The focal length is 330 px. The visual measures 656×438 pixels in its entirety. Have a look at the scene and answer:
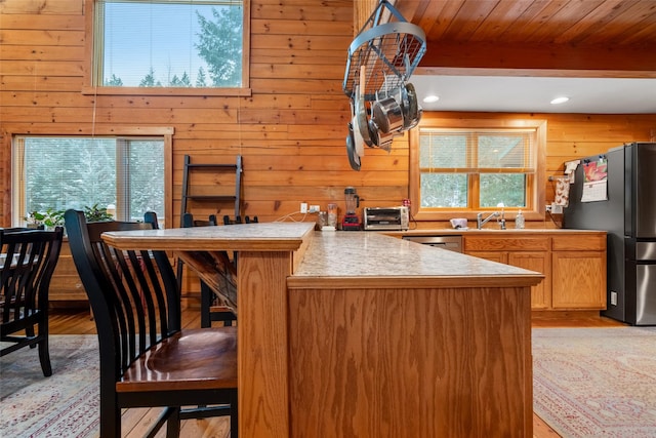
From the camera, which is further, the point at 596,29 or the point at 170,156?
the point at 170,156

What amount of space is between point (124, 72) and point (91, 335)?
9.44 ft

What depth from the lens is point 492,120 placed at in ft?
12.8

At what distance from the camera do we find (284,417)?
81cm

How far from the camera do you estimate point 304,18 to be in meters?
3.81

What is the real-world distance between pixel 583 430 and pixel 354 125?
1.95 meters

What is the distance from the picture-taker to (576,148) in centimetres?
392

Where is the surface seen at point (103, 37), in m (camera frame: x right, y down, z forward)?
(-2.57, -2.07, 3.81)

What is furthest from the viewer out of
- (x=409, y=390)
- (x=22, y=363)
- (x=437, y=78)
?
(x=437, y=78)

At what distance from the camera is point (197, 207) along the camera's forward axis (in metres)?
3.74

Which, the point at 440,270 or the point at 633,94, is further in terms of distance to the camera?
the point at 633,94

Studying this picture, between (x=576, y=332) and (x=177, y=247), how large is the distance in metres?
3.47

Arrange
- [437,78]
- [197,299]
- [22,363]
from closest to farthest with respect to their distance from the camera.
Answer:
[22,363], [437,78], [197,299]

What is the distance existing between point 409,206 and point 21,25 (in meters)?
4.77

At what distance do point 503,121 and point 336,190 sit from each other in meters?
2.11

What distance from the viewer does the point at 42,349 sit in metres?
2.05

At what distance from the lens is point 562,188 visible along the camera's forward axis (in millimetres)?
3826

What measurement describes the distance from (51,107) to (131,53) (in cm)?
104

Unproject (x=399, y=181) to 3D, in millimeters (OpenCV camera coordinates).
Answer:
(814, -433, 3809)

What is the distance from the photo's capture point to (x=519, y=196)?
13.1 feet

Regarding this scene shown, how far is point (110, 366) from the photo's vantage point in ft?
2.87

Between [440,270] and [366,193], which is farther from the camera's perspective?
[366,193]

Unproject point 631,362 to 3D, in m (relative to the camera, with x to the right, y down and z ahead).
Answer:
(2.09, 0.99, 2.29)
